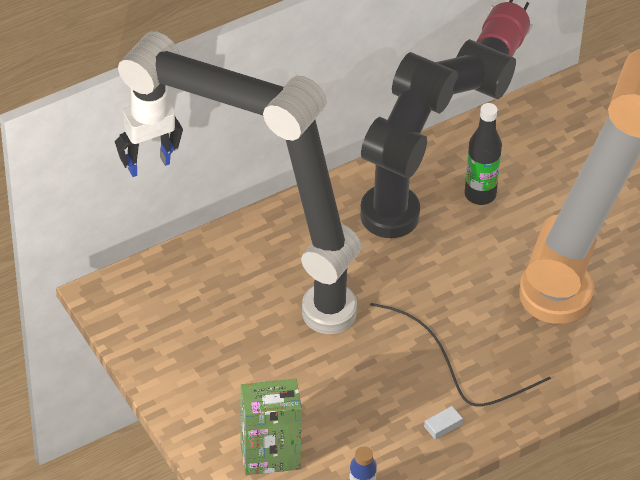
**Question:** Identify whichever of the surface at 15,381 and the bottle at pixel 363,465 lies farther from the camera. Answer in JSON.
**Answer:** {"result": "surface at 15,381"}

**Question:** camera to the block at pixel 443,422 distance pls
(Unit: feet) Answer in JSON.
**Answer:** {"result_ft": 15.6}

**Question:** What's the camera depth reading for the box at pixel 271,426 (feet)? Answer in JSON.
**Answer:** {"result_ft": 15.0}

**Question:** Tell me the distance between the block at pixel 443,422 and the box at pixel 271,426. (Unit: feet) Answer in JSON.
**Answer:** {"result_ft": 1.1}

**Question:** Depth estimate for the surface at 575,298, please. (Unit: feet) Answer in JSON.
**Answer:** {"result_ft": 16.1}

**Question:** Taking depth into account, what's the distance between the surface at 554,394 and the surface at 453,409 (feet)? Answer in JSON.
**Answer:** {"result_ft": 0.6}

**Question:** How far off is the surface at 575,298 from the bottle at pixel 363,465 (feet)? Answer in JSON.
**Answer:** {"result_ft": 1.9}

**Question:** How far is the surface at 142,249 from where the picture was taken (feet)? Answer in JSON.
**Answer:** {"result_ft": 17.2}

